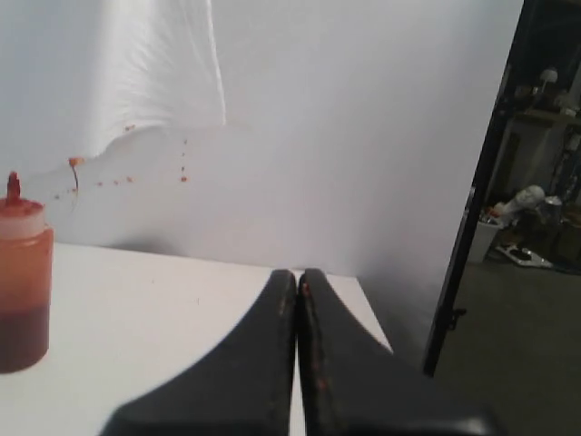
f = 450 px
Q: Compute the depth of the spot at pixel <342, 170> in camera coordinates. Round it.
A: 75 cm or so.
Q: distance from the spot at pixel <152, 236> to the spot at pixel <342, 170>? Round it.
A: That's roughly 34 cm.
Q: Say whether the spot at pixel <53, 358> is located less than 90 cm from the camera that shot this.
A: yes
